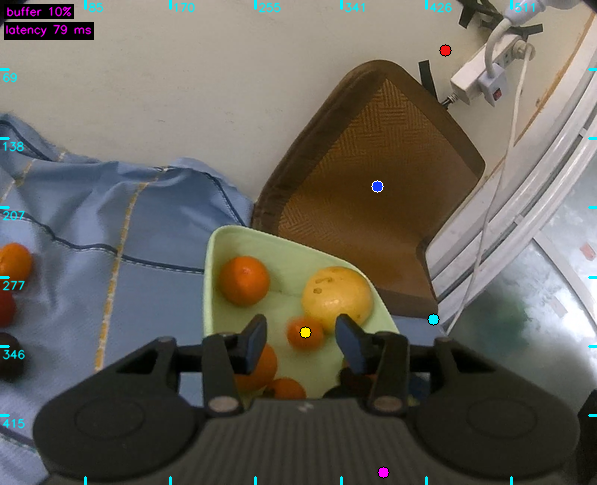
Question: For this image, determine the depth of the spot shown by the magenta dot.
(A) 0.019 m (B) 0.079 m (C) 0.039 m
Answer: (C)

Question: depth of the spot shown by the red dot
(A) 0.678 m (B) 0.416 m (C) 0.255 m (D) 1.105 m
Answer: (C)

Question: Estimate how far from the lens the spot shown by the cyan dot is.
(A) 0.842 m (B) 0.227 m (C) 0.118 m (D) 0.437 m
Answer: (D)

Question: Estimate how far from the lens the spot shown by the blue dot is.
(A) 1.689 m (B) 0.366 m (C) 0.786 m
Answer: (B)

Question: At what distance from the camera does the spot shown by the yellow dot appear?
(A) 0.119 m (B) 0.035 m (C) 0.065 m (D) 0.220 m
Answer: (D)

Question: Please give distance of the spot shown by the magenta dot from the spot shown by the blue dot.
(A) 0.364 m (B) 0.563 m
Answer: (A)

